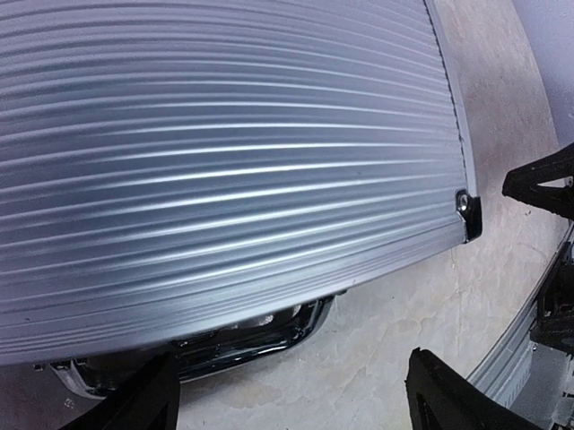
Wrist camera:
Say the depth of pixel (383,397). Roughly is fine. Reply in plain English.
The z-distance from the camera to pixel (383,397) is 17 cm.

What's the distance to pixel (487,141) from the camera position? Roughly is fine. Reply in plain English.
The camera sees pixel (487,141) at a depth of 24 cm.

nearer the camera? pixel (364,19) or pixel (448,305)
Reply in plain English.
When pixel (364,19) and pixel (448,305) are compared by distance to the camera, the closer is pixel (364,19).

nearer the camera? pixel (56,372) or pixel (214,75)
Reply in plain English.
Of pixel (56,372) and pixel (214,75), the lower depth value goes to pixel (214,75).

